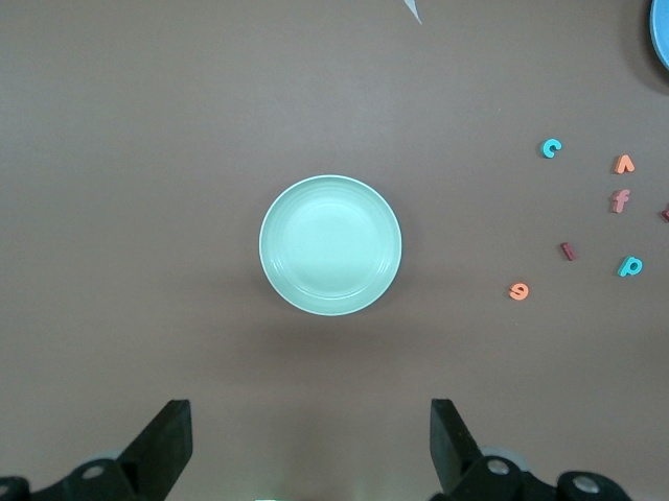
How distant is the green plate at 330,237 from the gripper fingertips in centimeters? 42.2 cm
